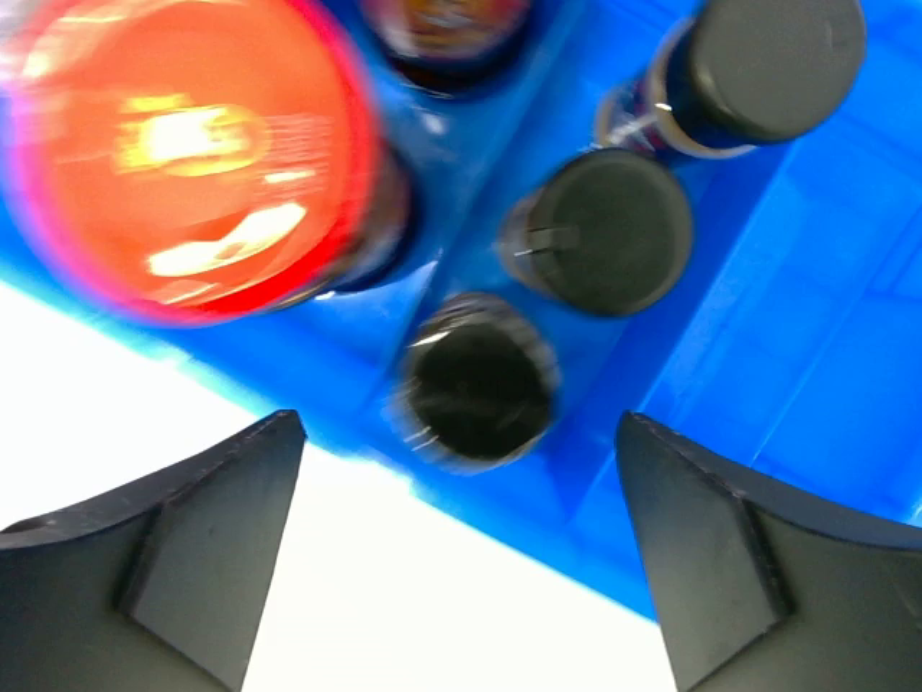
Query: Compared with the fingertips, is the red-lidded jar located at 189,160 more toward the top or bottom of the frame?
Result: top
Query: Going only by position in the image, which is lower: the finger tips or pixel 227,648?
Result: pixel 227,648
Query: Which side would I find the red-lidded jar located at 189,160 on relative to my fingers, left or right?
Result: left
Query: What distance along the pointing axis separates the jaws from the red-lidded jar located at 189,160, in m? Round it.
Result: ~0.01 m
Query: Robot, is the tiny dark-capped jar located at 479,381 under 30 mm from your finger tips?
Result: yes
